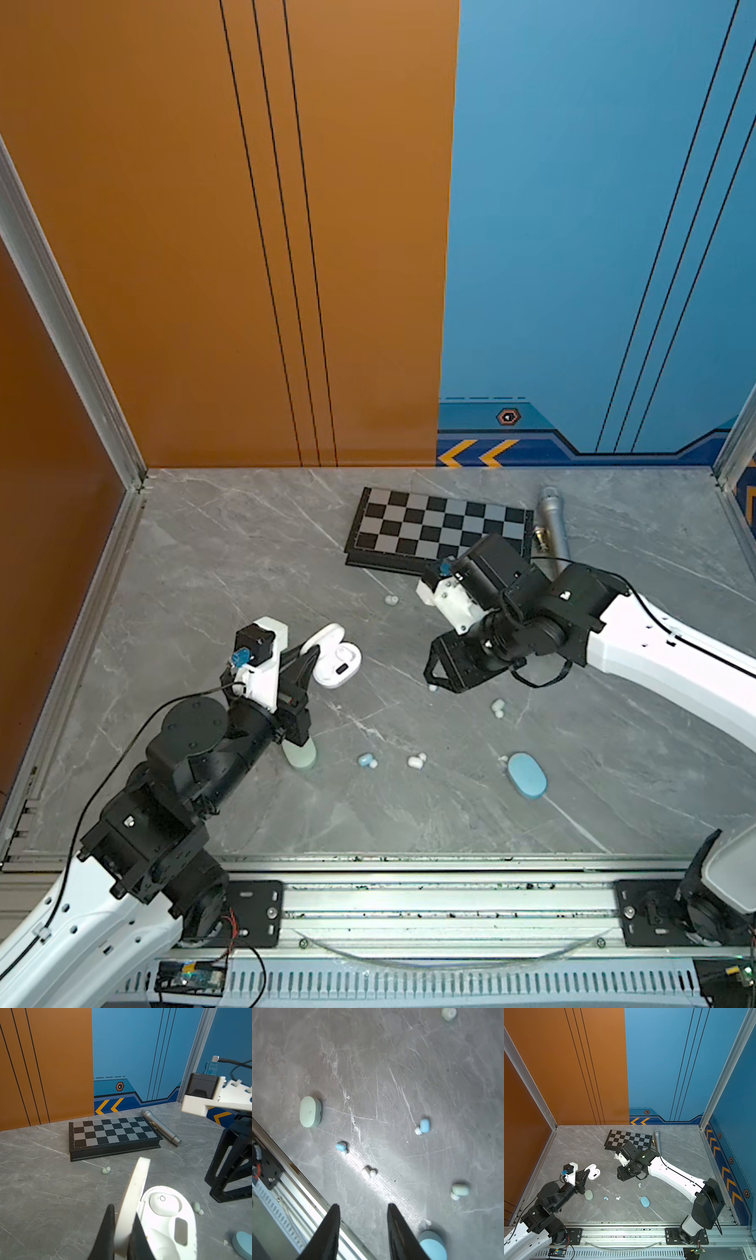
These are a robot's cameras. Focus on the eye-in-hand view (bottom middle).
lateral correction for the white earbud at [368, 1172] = right
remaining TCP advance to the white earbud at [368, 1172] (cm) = 14
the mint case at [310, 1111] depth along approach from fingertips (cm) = 21
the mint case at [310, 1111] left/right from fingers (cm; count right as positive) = -10
